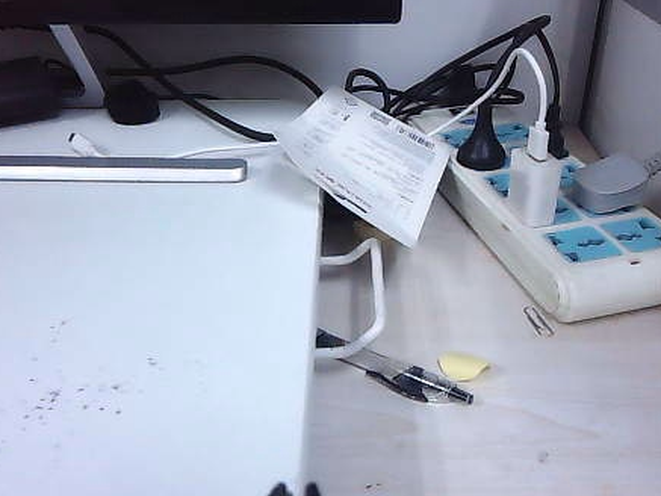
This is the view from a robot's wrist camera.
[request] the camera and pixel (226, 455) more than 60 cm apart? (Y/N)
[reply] N
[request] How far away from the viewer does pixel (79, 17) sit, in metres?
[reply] roughly 0.439 m
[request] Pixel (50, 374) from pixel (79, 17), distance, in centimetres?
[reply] roughly 25.6 cm
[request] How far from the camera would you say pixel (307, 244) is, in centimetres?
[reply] roughly 36.5 cm
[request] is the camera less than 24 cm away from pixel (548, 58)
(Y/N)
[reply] N
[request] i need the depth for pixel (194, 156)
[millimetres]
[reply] roughly 464 mm
